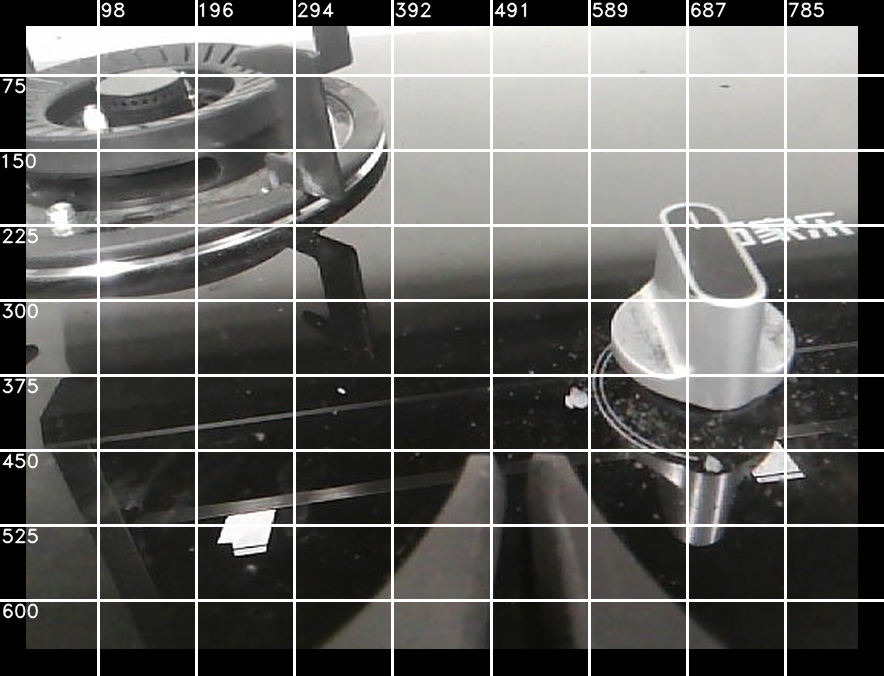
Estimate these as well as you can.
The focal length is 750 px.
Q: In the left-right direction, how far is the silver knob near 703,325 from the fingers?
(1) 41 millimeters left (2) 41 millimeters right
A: 2
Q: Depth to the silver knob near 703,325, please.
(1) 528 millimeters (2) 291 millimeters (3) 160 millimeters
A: 3
